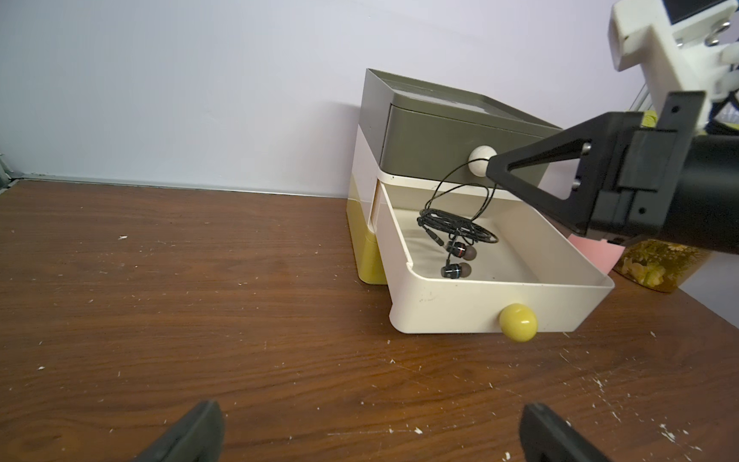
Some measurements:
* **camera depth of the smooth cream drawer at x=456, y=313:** 23.1 cm
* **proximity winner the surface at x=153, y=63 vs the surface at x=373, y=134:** the surface at x=373, y=134
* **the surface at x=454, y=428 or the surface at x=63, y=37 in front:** the surface at x=454, y=428
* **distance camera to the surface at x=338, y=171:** 58.1 cm
